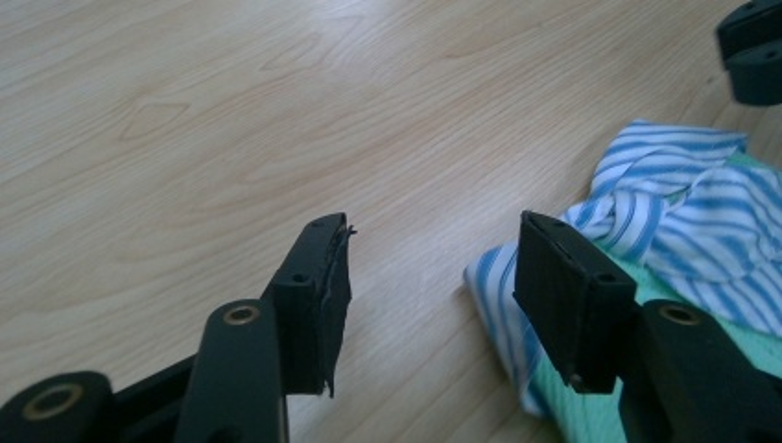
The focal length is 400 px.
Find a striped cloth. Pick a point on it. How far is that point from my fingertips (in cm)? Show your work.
Where the fingertips would meet: at (425, 248), depth: about 11.4 cm
Striped cloth: at (679, 211), depth: about 14.9 cm
Ahead = object depth - fingertip depth = 14.9 - 11.4 = 3.5 cm
Right of the fingertips: about 9.8 cm
Down from the fingertips: about -1.1 cm
Straight-line distance = sqrt(ahead^2 + right^2 + down^2) = sqrt(3.5^2 + 9.8^2 + (-1.1)^2) = 10.5 cm
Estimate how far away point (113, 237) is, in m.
0.153
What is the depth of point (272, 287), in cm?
7.5
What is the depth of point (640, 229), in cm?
14.0
